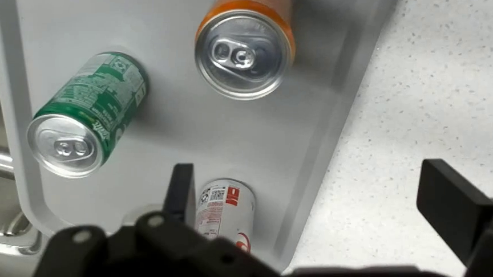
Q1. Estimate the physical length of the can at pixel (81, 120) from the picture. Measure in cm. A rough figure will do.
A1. 11

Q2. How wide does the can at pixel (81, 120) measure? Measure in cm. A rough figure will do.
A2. 5

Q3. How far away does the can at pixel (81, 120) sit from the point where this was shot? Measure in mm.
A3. 274

